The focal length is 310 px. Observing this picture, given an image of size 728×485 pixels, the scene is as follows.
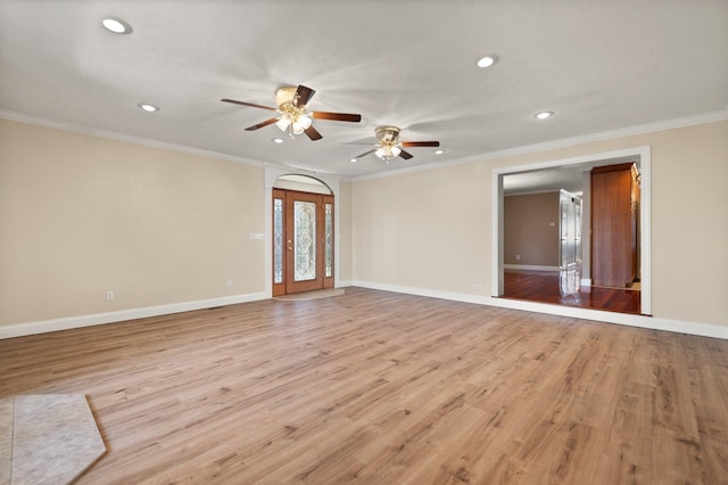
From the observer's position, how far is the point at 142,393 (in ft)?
8.11

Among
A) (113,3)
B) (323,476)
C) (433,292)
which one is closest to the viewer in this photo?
(323,476)

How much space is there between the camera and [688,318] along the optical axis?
12.8 feet

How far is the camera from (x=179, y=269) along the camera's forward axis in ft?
16.7

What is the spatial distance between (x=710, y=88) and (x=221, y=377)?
213 inches

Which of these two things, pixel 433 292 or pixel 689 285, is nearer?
pixel 689 285

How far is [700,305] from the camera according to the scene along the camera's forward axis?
385 cm

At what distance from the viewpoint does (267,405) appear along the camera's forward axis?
89.6 inches

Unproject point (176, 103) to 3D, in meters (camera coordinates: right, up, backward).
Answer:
(-2.03, 1.51, -3.40)

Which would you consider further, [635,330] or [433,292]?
[433,292]

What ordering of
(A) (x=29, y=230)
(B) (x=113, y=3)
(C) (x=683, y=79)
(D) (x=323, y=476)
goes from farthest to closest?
(A) (x=29, y=230)
(C) (x=683, y=79)
(B) (x=113, y=3)
(D) (x=323, y=476)

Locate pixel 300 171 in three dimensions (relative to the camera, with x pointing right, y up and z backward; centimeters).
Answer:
(-135, 152, -673)

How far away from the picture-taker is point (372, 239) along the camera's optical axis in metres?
7.53

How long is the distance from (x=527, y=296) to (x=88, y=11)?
6527mm

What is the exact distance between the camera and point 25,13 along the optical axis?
6.75ft

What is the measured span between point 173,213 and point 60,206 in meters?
1.30

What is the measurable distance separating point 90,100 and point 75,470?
3.54 metres

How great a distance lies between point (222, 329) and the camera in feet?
13.6

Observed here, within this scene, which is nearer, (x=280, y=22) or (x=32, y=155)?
(x=280, y=22)

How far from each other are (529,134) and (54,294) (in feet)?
22.2

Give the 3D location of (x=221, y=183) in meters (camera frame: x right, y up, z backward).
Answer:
(-2.55, 1.04, -5.61)

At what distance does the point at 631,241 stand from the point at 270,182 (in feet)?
26.1

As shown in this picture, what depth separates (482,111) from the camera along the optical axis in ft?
12.0
